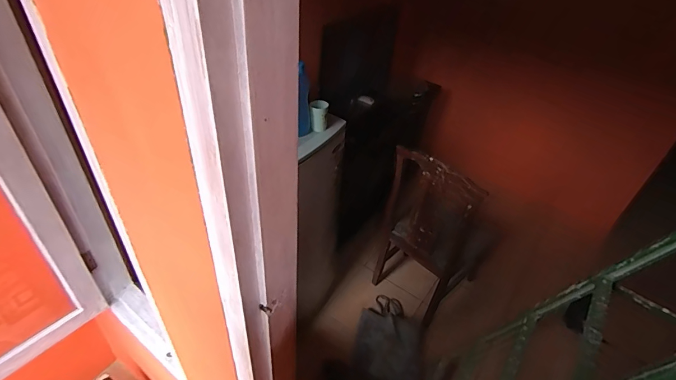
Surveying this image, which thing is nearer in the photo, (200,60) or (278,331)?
(200,60)

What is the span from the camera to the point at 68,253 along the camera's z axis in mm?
1040

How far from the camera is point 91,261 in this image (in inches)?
43.56

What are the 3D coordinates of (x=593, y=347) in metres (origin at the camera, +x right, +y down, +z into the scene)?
(0.569, 0.352, 0.842)

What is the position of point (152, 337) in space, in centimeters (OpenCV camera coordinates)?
(-56.4, 44.9, 114.9)

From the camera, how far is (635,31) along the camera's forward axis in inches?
85.17

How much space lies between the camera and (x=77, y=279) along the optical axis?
1.081 metres

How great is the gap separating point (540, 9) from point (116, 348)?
3103mm

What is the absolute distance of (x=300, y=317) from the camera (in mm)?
1842

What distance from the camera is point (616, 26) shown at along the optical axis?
2.223m

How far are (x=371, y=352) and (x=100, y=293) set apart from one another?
1.211 metres

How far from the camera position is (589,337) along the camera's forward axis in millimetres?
858

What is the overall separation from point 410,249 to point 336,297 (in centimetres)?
52.4

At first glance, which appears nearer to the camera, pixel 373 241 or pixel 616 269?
pixel 616 269

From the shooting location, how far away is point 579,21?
2.334 m

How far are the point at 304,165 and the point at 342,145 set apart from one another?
0.207 metres

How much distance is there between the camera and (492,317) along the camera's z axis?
7.895 feet

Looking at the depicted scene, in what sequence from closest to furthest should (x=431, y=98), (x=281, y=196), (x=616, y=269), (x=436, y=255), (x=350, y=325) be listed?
(x=281, y=196) → (x=616, y=269) → (x=436, y=255) → (x=350, y=325) → (x=431, y=98)

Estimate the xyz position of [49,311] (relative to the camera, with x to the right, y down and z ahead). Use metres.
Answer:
(-1.210, 0.508, 1.582)

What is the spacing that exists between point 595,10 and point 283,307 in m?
2.656

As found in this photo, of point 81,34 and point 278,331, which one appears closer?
point 81,34

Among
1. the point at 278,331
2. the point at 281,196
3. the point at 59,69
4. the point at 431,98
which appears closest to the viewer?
the point at 281,196

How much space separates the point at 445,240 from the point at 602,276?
71.8 centimetres
